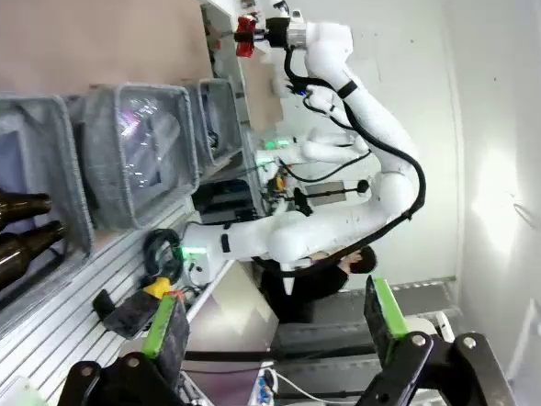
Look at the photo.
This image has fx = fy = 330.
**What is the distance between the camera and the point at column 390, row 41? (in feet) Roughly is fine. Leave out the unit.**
10

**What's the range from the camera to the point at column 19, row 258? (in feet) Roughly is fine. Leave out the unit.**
1

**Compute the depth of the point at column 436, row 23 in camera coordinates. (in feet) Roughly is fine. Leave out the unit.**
9

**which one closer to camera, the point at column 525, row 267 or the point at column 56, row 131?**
point at column 56, row 131

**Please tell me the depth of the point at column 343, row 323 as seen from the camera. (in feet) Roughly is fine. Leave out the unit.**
13

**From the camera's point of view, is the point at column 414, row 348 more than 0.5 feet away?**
no

